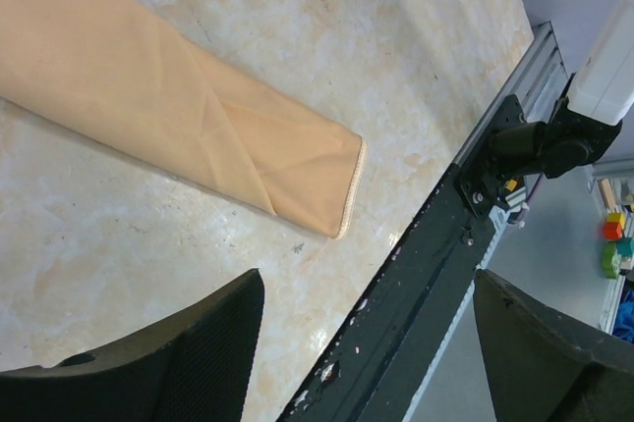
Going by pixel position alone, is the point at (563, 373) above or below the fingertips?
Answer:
Below
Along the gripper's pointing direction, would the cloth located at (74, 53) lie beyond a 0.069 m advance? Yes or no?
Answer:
Yes
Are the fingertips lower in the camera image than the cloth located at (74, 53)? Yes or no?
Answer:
Yes
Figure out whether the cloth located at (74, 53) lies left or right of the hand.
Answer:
Left
